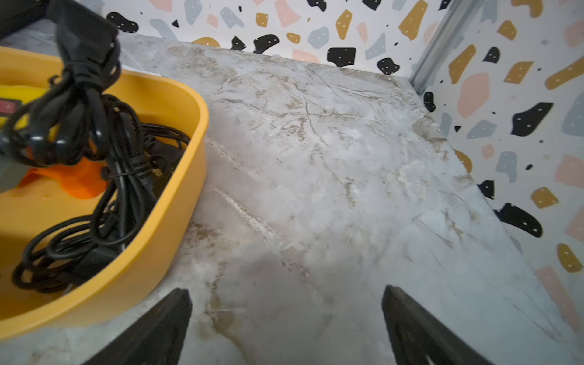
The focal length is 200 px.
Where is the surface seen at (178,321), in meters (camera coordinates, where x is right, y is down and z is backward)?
(-0.046, 0.055, -0.086)

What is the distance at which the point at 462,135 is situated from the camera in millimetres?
340

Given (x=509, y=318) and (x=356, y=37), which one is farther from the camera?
(x=356, y=37)

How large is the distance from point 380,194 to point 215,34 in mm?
385

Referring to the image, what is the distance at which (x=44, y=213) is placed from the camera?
0.153 m

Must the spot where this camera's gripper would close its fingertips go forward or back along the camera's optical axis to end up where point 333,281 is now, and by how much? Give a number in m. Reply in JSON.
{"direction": "forward", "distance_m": 0.062}

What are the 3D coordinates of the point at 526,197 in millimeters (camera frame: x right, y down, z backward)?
(295, 19, -252)

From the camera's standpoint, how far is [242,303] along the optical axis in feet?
0.460

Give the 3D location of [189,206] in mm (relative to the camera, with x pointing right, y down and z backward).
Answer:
(-72, 17, -150)

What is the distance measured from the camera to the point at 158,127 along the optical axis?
0.185m

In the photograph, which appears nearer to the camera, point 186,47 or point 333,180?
point 333,180

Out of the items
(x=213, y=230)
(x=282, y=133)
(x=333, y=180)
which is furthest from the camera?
(x=282, y=133)

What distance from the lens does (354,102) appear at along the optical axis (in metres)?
0.315

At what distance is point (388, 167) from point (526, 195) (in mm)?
180

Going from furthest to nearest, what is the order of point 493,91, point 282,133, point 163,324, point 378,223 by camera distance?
point 493,91
point 282,133
point 378,223
point 163,324

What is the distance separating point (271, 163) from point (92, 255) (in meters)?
0.151

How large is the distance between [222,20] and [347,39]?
0.750 feet

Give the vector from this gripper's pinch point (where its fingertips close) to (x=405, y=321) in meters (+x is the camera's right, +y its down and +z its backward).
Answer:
(0.045, 0.000, 0.016)

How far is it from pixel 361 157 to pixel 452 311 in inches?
6.03

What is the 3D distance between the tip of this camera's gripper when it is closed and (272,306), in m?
0.056

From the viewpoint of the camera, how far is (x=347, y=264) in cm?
16.6

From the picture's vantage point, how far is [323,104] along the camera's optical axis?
0.977 ft

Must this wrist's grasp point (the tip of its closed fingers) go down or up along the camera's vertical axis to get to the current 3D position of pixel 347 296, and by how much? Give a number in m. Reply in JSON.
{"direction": "down", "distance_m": 0.029}

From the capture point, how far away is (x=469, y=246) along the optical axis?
194 mm

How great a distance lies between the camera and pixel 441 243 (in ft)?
0.626

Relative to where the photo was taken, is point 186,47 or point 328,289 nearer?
point 328,289

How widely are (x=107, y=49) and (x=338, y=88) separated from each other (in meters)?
0.292
